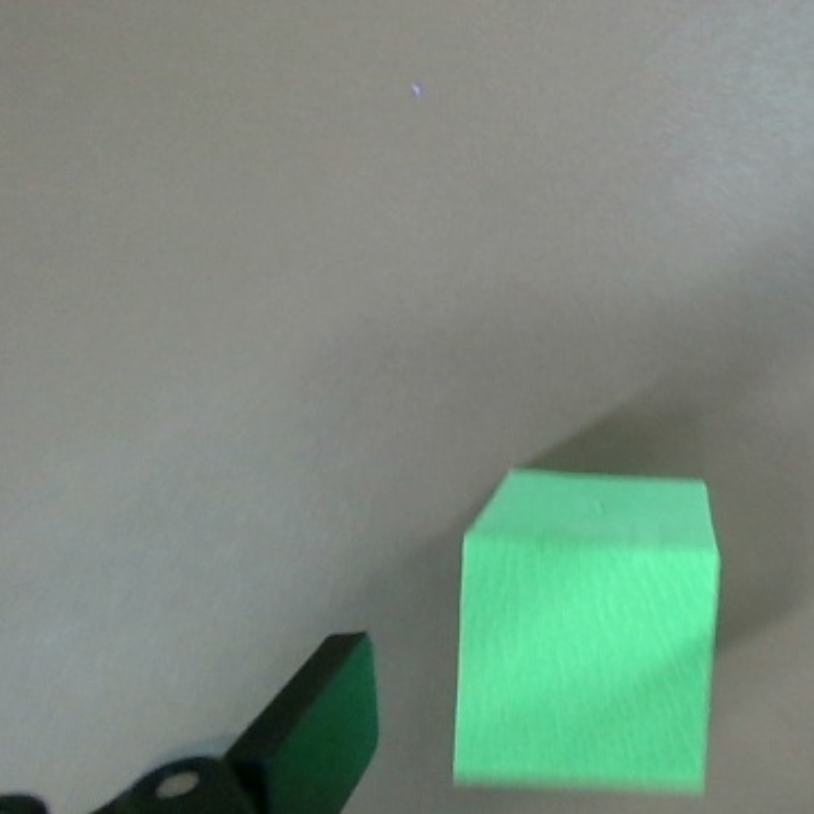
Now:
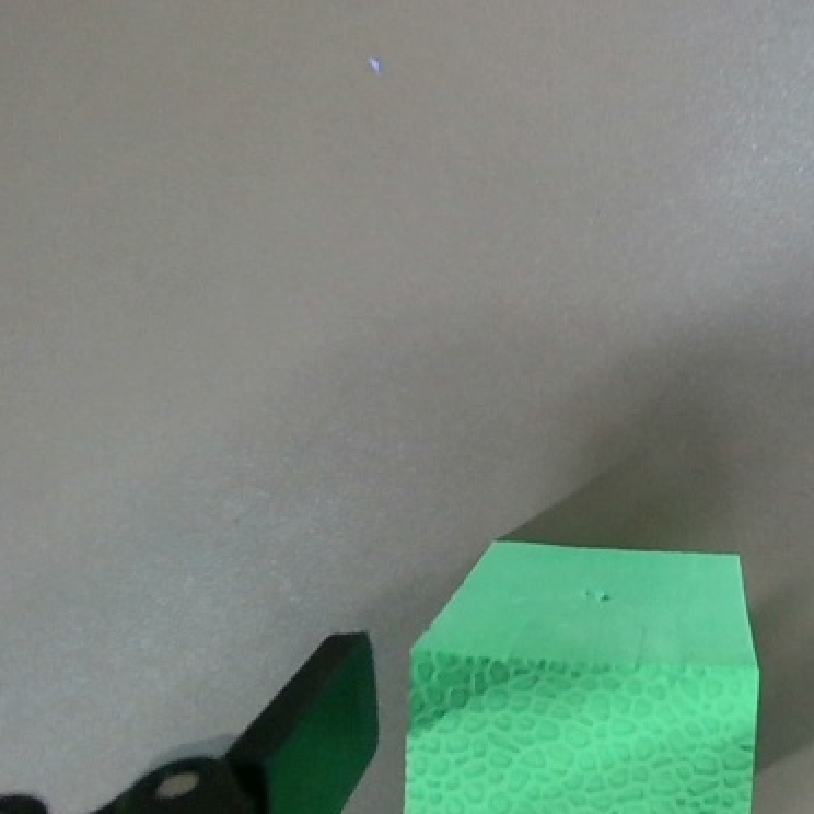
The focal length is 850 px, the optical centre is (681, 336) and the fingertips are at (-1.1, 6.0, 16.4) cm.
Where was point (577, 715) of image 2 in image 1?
[585, 592]
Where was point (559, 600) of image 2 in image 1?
[568, 509]
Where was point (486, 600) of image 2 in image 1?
[513, 510]
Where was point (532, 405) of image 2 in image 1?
[541, 366]
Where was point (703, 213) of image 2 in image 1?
[679, 212]
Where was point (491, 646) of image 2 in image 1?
[521, 539]
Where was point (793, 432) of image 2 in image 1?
[748, 385]
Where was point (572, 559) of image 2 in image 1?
[574, 482]
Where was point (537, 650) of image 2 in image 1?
[555, 542]
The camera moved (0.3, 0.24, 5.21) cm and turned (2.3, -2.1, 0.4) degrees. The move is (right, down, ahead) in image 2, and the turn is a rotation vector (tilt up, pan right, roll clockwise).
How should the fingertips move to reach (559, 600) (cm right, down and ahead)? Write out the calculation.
Same point in image 1: (568, 509)
Lens distortion: small
Without the rotation = (568, 509) rotated by (-2.3, 2.1, -0.4) degrees = (600, 545)
Disparity in y = 545 - 600 = -55 px
Pixels from centre = 545 - 336 = 209 px
Depth = (focal length * move down - pixels from centre * move ahead) / disparity = (850 * 0.24 - 209 * 5.21) / (-55) = (204 - 1088.89) / (-55) = -884.89 / (-55) = 16.1 cm
Right of the camera = (x - centre x) * depth / focal length = (559 - 681) * 16.1 / 850 = -2.3 cm
Down from the camera = (y - centre y) * depth / focal length = (600 - 336) * 16.1 / 850 = 5.0 cm
From the fingertips = (right, down, depth) - fingertips = (-2.3, 5.0, 16.1) - (-1.1, 6.0, 16.4) = (-1.2, -1.0, -0.3) cm
Is that point where the fingertips would close? yes
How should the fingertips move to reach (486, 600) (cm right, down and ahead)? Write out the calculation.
Same point in image 1: (513, 510)
Lens distortion: small
Without the rotation = (513, 510) rotated by (-2.3, 2.1, -0.4) degrees = (545, 546)
Disparity in x = 545 - 486 = 59 px
Pixels from centre = 545 - 681 = -136 px
Depth = (focal length * move right - pixels from centre * move ahead) / disparity = (850 * 0.3 - (-136) * 5.21) / 59 = (255 - (-708.56)) / 59 = 963.56 / 59 = 16.3 cm
Right of the camera = (x - centre x) * depth / focal length = (486 - 681) * 16.3 / 850 = -3.7 cm
Down from the camera = (y - centre y) * depth / focal length = (600 - 336) * 16.3 / 850 = 5.1 cm
From the fingertips = (right, down, depth) - fingertips = (-3.7, 5.1, 16.3) - (-1.1, 6.0, 16.4) = (-2.6, -0.9, -0.1) cm
Is that point where the fingertips would close? maybe
